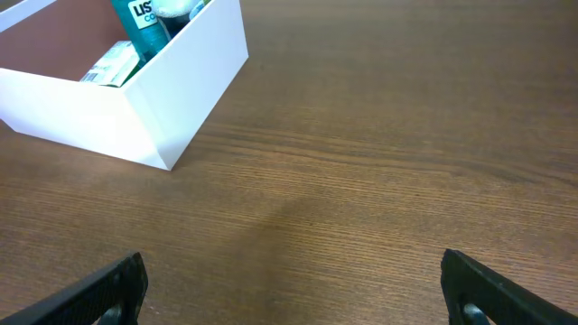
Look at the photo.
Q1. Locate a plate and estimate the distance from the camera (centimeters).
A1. I can't find the plate in this picture.

Q2. Can the camera see the box right now? True or false?
A2. true

